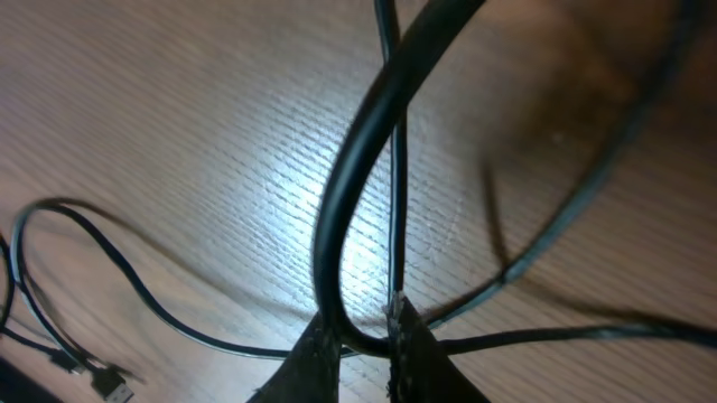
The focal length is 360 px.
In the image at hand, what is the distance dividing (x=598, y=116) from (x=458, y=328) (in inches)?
3.82

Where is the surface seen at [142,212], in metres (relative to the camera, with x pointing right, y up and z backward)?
(-0.113, -0.006, -0.193)

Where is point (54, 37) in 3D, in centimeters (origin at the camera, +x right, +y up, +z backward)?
(-14.3, 7.7, -17.1)

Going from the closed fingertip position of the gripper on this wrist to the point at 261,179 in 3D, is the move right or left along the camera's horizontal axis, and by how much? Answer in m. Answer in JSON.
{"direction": "left", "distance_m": 0.041}

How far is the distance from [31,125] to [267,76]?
15.2 centimetres

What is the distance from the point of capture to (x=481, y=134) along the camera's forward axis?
0.126 meters

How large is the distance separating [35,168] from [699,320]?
0.321 metres

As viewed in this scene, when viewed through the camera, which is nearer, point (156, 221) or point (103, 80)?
point (103, 80)

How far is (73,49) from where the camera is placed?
170 millimetres

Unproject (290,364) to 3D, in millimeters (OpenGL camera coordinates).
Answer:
(-11, -28, -62)

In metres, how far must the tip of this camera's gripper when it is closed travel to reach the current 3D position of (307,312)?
0.090

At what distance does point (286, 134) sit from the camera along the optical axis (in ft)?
0.492

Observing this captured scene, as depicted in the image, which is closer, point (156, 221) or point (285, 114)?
point (285, 114)

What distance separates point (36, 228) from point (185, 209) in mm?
127

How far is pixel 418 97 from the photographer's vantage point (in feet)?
0.420

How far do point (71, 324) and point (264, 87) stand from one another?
23.9 centimetres

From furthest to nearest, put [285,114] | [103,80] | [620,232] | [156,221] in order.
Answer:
[156,221], [103,80], [285,114], [620,232]

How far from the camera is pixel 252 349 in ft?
0.663

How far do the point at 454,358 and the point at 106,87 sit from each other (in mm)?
204

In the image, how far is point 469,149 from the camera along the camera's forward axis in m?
0.129

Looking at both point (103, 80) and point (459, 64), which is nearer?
point (459, 64)

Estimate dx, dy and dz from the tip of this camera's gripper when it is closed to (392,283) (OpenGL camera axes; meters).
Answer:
(0.016, -0.001, -0.062)

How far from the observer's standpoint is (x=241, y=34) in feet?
0.461

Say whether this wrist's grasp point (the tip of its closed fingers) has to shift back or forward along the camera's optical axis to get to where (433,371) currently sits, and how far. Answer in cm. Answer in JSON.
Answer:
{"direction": "back", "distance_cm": 3.6}

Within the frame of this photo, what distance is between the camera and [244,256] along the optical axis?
18.0cm

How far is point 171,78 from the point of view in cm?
15.8

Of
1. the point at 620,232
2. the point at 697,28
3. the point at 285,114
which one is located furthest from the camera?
the point at 285,114
